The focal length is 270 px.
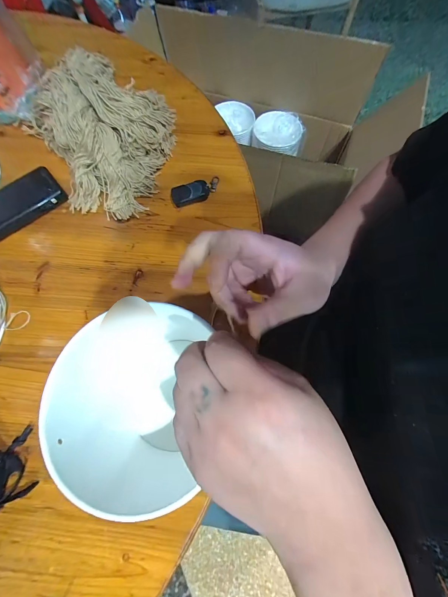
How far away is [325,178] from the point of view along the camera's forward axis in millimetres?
580

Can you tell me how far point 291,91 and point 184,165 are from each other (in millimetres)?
1032

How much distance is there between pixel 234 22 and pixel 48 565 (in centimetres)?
96.6

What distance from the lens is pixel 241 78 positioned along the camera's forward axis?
813mm

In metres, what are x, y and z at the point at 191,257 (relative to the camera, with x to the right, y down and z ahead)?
(-0.027, -0.035, 0.226)

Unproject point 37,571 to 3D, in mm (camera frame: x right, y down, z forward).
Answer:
(-198, 290, 305)

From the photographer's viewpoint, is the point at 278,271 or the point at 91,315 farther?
the point at 91,315

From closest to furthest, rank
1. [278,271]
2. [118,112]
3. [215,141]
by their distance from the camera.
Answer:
[278,271]
[118,112]
[215,141]

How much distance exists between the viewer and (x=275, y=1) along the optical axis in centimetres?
107.6

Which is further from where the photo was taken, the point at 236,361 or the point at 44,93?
the point at 44,93

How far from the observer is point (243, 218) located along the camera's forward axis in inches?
17.01

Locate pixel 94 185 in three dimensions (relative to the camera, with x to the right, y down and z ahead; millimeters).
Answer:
(-207, -182, 426)

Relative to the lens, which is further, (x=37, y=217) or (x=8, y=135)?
(x=8, y=135)

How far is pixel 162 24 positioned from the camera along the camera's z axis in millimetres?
724

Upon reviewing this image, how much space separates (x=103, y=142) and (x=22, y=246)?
0.677ft

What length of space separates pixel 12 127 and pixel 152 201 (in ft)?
1.047

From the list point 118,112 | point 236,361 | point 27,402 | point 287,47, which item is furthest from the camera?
point 287,47

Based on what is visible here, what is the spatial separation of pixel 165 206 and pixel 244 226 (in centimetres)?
13.7

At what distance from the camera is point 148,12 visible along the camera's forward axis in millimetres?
715

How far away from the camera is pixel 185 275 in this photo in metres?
0.227

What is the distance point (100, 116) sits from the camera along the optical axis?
0.409 meters

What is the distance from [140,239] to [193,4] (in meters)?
1.640

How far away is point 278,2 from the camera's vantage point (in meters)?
1.086
